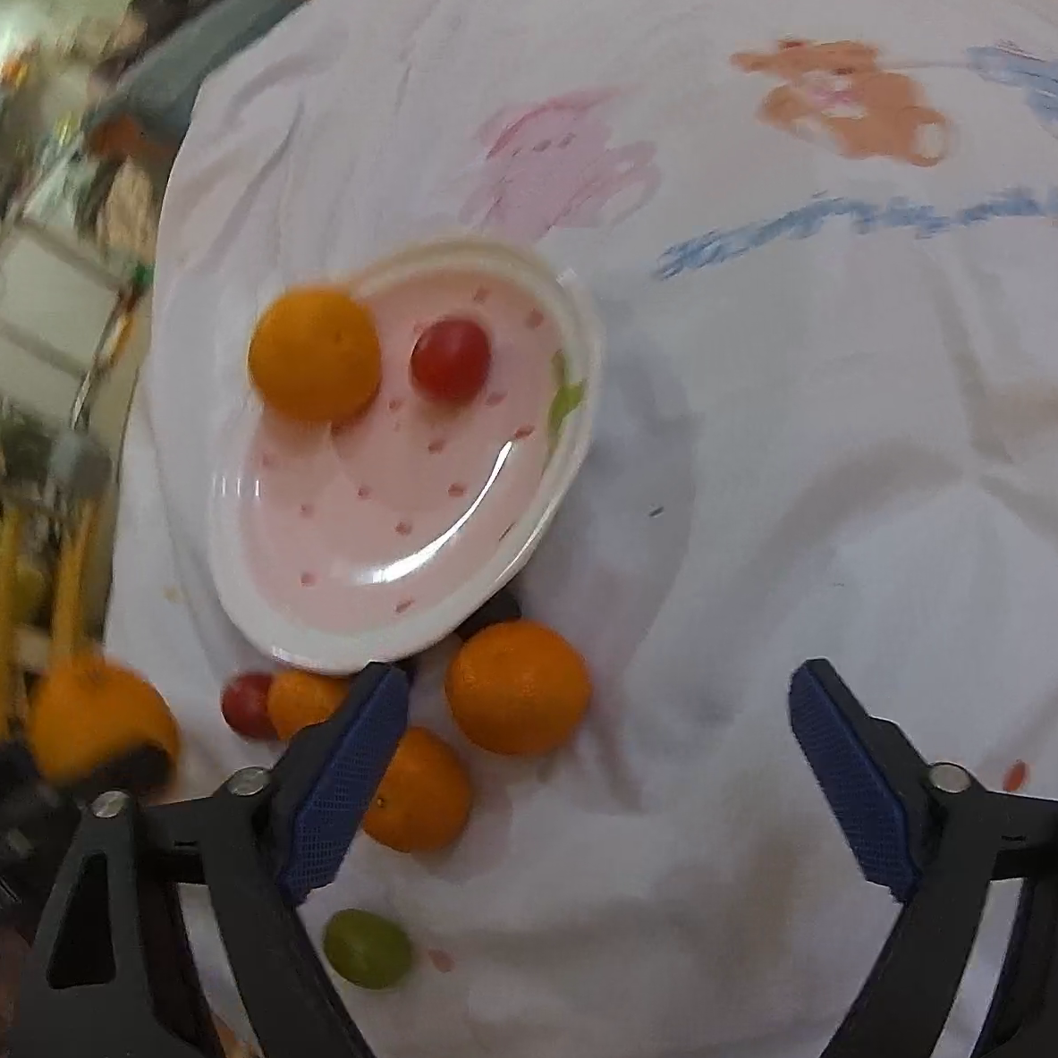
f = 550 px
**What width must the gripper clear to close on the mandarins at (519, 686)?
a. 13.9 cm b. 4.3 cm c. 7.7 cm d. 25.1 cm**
b

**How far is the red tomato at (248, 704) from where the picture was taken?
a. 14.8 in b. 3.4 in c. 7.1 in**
c

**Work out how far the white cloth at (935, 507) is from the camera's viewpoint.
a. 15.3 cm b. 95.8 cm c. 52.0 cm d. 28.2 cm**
a

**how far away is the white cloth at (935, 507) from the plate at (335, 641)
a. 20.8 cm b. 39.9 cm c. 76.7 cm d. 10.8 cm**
a

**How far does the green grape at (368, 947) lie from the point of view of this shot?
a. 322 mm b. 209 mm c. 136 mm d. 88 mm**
c

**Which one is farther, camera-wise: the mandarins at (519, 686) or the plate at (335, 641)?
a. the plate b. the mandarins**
a

